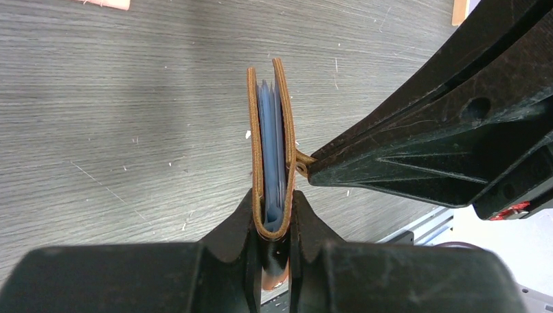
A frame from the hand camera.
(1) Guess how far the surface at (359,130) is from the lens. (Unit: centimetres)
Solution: About 13.5 cm.
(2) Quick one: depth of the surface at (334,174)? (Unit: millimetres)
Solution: About 144 mm.
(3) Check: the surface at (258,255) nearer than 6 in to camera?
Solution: yep
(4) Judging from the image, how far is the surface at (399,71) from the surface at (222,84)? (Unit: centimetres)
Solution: Somewhere around 31.3 cm.
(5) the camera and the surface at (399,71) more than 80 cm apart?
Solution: nope
